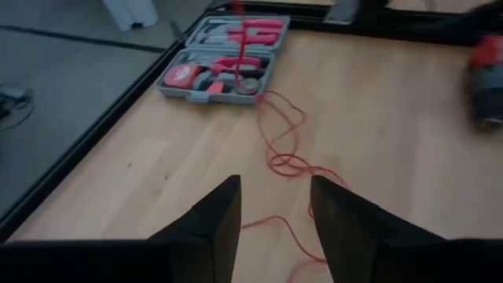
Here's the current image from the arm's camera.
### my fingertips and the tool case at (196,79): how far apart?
39.7 cm.

